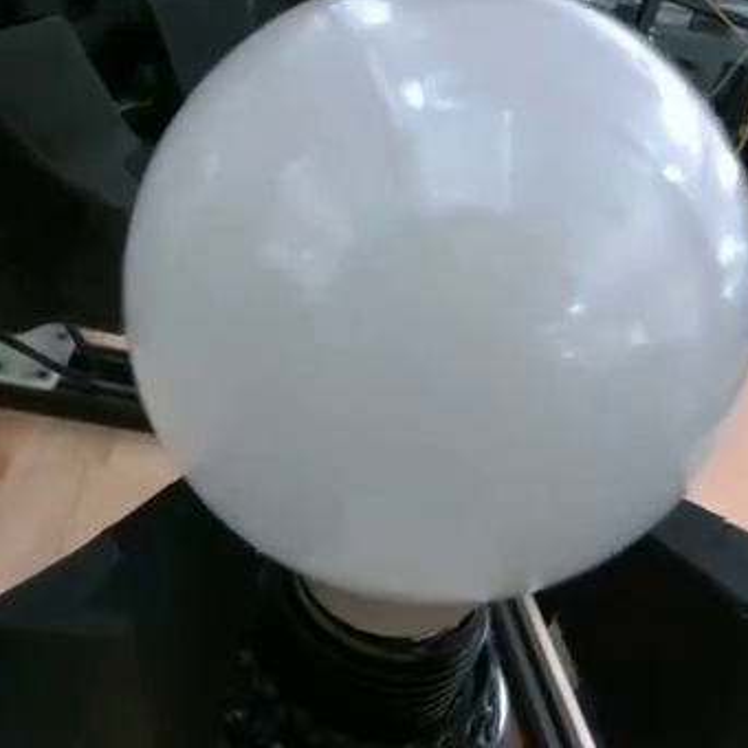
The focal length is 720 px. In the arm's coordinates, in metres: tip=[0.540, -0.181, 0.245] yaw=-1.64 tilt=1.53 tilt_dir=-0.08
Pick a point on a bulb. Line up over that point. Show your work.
Bulb: at (449, 287)
Where the gripper would land: below the image
Offset right in the image ≈ -0.014 m
Offset up in the image ≈ -0.036 m (measured in the arm's xy plane; from this camera angle, the point appears above the landing spot)
Image right, in the arm's axes = (cos(yaw), sin(yaw)) = (cos(-1.64), sin(-1.64)) = (-0.069, -0.998)
Image up, in the arm's axes = (-sin(yaw), cos(yaw)) = (0.998, -0.069)
Move = offset right · image right + offset up · image up = -0.014 · (-0.069, -0.998) + (-0.036) · (0.998, -0.069) = (-0.035, 0.016) m
Target = tip + move = (0.540, -0.181) + (-0.035, 0.016) = (0.505, -0.165) m
Distance to move = √((-0.035)² + 0.016²) = 0.038 m
Lined up to begin with (within 0.02 m)? 0.038 ≥ 0.02, so no
